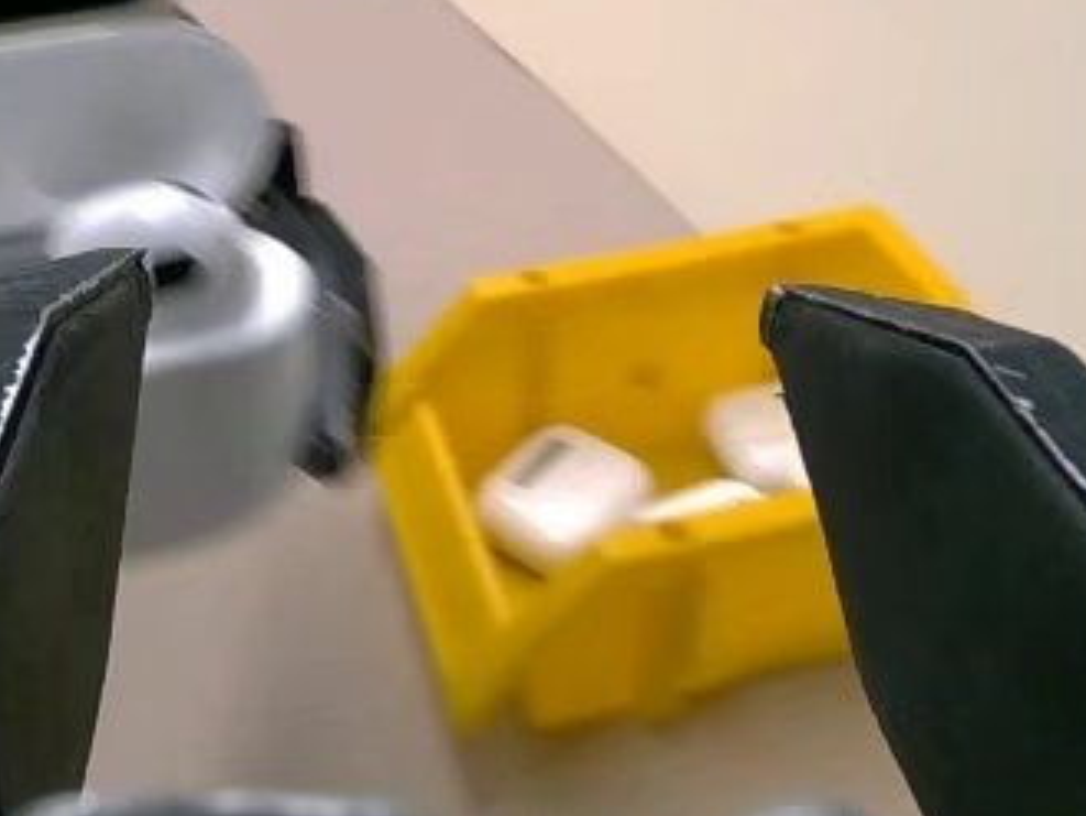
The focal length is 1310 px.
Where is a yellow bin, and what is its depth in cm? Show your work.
Location: (612, 348)
Edge pixels: (644, 252), (726, 680)
Size in the image = √((726 − 644)² + (680 − 252)²) = 436 px
Real size ≈ 12.3 cm
Depth = focal length × real size / size in the image = 1310 × 12.3 / 436 = 37.0 cm
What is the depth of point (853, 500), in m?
0.090
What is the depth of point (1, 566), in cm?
6.4
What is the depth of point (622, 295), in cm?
39.3
